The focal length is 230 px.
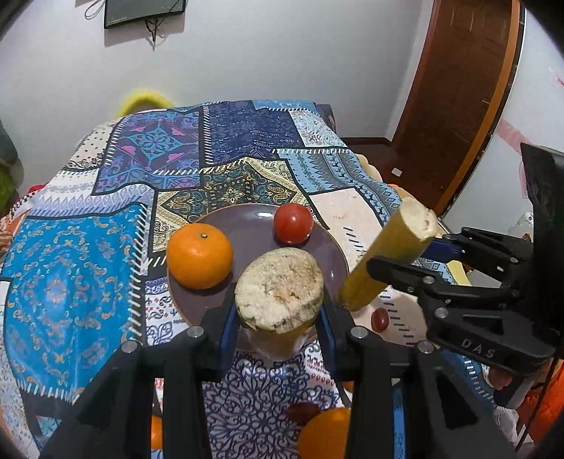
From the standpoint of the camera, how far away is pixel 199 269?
0.621ft

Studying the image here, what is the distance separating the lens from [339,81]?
133.3 centimetres

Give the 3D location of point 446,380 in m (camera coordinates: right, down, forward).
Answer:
(0.054, 0.049, 0.046)

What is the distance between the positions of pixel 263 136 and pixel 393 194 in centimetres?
27.9

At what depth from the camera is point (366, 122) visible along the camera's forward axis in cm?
174.3

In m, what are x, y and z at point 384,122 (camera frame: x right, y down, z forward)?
(0.986, -1.024, 1.853)

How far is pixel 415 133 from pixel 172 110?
6.518 ft

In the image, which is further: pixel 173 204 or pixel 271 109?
pixel 271 109

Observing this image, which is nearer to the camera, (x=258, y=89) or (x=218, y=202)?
(x=218, y=202)

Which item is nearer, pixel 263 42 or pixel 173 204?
pixel 173 204

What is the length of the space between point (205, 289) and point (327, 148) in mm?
392

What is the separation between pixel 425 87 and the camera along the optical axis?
4.531ft

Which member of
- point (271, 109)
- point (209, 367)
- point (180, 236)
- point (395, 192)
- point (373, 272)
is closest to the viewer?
point (209, 367)

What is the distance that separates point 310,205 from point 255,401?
0.274 meters

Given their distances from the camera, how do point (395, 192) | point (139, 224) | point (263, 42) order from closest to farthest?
point (139, 224)
point (395, 192)
point (263, 42)

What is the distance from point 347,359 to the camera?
66 mm

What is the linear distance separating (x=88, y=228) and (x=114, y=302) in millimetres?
125

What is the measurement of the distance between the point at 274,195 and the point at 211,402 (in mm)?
290

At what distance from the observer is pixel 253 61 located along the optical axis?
1007 millimetres

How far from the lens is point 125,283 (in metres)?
0.193

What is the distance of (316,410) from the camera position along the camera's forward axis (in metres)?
0.145

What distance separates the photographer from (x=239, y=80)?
3.483 feet

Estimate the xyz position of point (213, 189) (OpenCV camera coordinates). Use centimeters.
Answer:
(-10.7, -6.2, 34.1)
